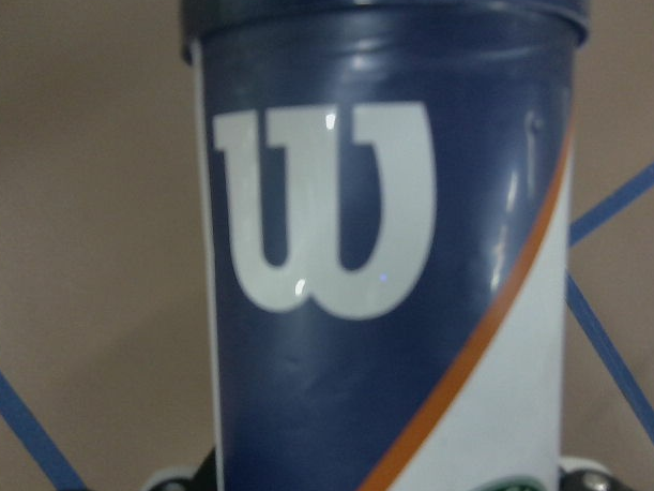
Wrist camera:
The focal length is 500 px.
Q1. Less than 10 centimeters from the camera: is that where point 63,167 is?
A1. No.

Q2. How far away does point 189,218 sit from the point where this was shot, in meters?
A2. 0.222 meters.

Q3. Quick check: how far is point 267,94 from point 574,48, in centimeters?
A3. 7.6 centimeters.

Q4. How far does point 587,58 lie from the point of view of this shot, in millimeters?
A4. 261 millimeters.

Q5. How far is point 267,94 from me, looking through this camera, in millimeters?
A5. 77 millimeters.

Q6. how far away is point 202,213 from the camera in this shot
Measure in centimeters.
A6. 22.3 centimeters.

